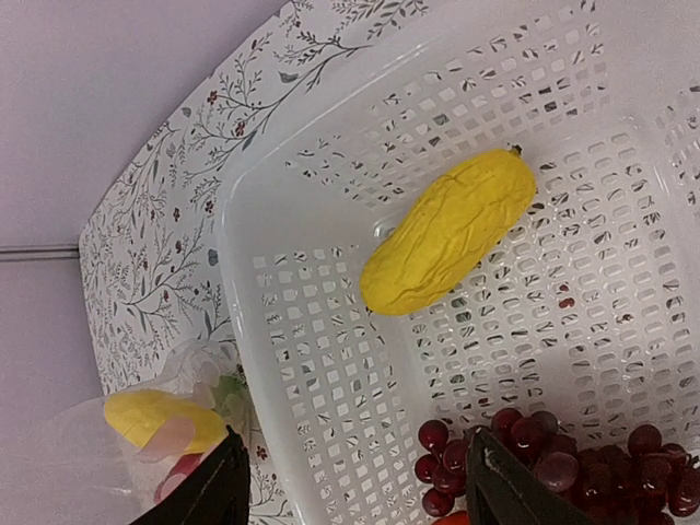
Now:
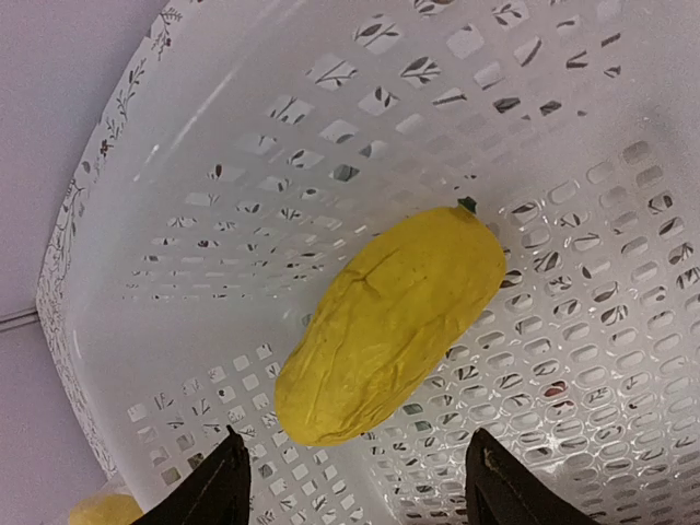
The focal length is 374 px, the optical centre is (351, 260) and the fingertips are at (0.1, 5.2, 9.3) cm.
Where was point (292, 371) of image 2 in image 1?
[386, 248]
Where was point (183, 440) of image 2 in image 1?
[286, 292]
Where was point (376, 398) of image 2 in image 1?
[450, 257]
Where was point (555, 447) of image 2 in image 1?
[561, 337]
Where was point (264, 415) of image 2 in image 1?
[347, 293]
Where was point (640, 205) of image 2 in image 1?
[620, 169]
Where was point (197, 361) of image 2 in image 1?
[308, 238]
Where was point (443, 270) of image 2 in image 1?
[503, 171]
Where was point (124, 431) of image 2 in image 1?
[247, 274]
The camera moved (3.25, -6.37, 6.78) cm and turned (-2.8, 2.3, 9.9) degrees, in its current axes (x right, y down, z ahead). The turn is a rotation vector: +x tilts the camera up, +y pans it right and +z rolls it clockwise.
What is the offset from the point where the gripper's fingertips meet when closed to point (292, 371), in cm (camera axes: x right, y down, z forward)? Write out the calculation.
Same point in image 1: (386, 248)
Lens distortion: small
Without the rotation = (386, 248) rotated by (2.8, -2.3, -9.9) degrees = (367, 225)
Shift in y = 225 - 371 = -146 px
Pixels from centre = 225 - 260 = -35 px
Depth = (focal length * move down - pixels from centre * move ahead) / shift = (374 * (-6.37) - (-35) * 6.78) / (-146) = (-2382.38 - (-237.3)) / (-146) = -2145.08 / (-146) = 14.7 cm
Right of the camera ≈ -2.4 cm
Down from the camera ≈ 4.5 cm
Offset = (right, down, depth) - fingertips = (-2.4, 4.5, 14.7) - (0.1, 5.2, 9.3) = (-2.5, -0.7, 5.4) cm
Would closing now pinch that exact spot? no
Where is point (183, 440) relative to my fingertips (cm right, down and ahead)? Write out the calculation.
Same point in image 1: (286, 292)
Lens distortion: too large to triangulate
Estimated depth ≈ 13.4 cm
Right of the camera ≈ -7.1 cm
Down from the camera ≈ 7.6 cm
Offset = (right, down, depth) - fingertips = (-7.1, 7.6, 13.4) - (0.1, 5.2, 9.3) = (-7.2, 2.4, 4.1) cm
Would closing now pinch that exact spot? no
